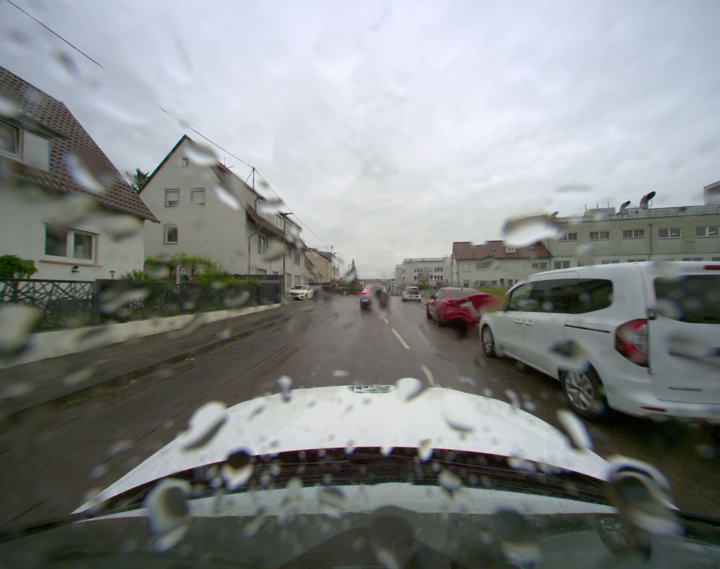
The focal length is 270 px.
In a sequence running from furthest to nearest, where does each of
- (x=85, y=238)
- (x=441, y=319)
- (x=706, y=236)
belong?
(x=706, y=236)
(x=85, y=238)
(x=441, y=319)

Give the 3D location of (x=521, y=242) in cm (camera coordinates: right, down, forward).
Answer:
(3036, -778, 5240)

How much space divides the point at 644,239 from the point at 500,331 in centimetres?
5816

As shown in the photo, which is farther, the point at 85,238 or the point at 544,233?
the point at 544,233

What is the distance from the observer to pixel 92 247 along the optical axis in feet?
33.2

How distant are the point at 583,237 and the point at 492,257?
14.7m

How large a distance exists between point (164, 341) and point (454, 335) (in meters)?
8.45

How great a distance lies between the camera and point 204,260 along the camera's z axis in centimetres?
1700

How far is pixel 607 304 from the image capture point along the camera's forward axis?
2.94m

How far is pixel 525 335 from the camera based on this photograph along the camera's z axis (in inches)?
171

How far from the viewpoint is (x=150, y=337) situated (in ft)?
24.8

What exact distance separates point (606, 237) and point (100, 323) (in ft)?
202

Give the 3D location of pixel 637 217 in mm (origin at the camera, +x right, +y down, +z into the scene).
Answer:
(45932, -10930, 45421)

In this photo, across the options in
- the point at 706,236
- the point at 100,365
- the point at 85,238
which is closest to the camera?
the point at 100,365

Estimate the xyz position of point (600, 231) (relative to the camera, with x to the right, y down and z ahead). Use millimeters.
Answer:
(39796, -8500, 45535)

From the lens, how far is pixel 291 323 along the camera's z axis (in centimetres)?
1148

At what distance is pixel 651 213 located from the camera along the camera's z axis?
4583 cm

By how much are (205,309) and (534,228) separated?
196 ft

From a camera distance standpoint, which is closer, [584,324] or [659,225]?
[584,324]

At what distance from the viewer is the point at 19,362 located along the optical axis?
192 inches

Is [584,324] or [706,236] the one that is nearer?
[584,324]

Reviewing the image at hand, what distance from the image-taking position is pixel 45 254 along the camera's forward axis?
861 cm

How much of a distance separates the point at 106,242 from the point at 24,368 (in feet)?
24.7
